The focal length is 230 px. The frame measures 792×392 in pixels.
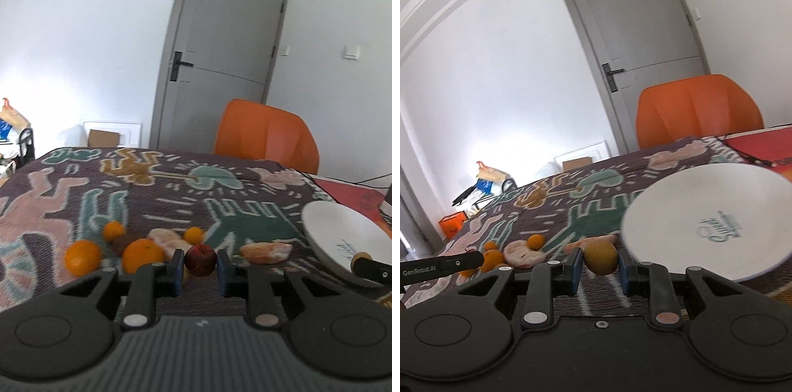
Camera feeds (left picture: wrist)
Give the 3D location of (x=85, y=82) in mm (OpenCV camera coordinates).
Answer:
(-820, -848, 1370)

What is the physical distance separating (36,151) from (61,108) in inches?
16.97

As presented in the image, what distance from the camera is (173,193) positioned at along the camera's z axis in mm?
372

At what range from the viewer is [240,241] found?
0.292 m

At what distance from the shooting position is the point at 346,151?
94.6cm

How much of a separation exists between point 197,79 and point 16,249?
1652mm

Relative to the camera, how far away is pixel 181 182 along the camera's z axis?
0.414 m

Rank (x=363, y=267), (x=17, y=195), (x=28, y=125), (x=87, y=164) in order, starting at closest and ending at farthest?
(x=363, y=267) → (x=17, y=195) → (x=87, y=164) → (x=28, y=125)

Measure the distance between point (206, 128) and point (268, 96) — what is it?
1.935ft

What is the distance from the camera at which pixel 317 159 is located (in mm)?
846

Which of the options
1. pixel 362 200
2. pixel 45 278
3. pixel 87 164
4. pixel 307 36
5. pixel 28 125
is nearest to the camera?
pixel 45 278

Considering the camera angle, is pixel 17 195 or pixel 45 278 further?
pixel 17 195

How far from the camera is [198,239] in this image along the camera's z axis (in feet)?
0.882

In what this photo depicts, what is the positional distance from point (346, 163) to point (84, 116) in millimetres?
1764

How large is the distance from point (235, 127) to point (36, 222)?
706mm

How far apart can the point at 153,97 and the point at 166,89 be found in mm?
113

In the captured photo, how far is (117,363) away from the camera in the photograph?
0.040 m

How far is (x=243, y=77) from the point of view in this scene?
5.212ft

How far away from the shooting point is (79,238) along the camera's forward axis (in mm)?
239

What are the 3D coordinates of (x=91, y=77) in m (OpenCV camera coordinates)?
(-0.774, -0.874, 1.366)

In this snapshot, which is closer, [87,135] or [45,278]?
[45,278]

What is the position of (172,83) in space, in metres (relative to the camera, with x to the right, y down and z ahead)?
(-0.178, -0.840, 1.517)
